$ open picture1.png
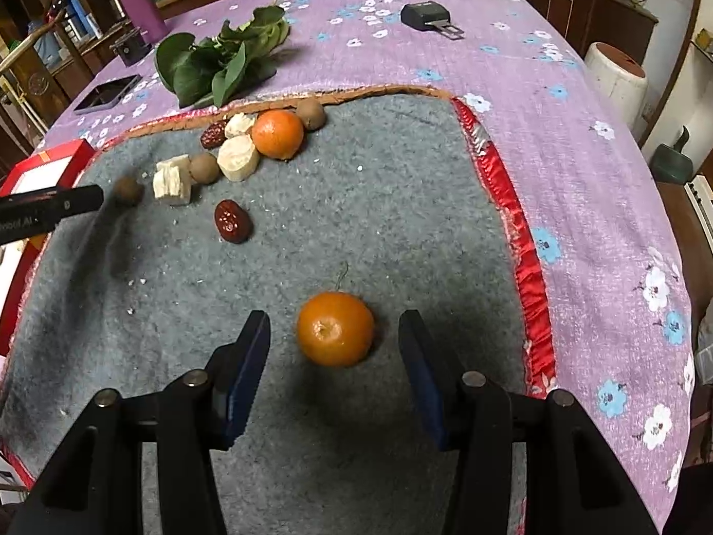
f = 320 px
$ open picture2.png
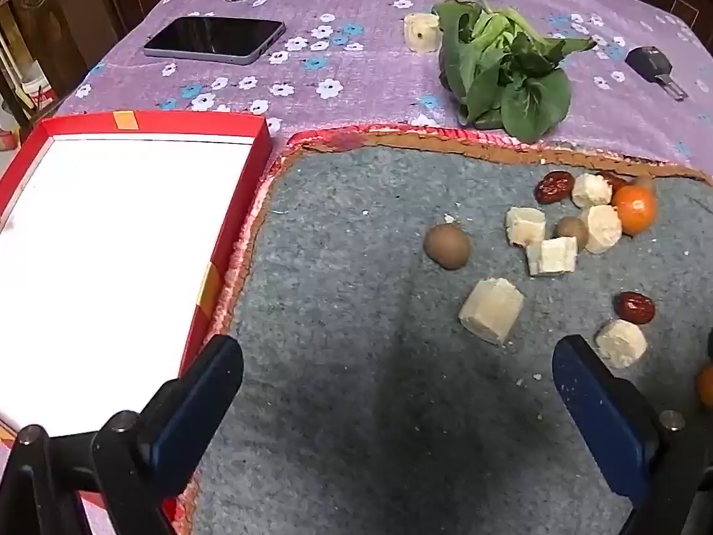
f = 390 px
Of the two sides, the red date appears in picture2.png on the right.
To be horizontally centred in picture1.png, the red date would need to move right.
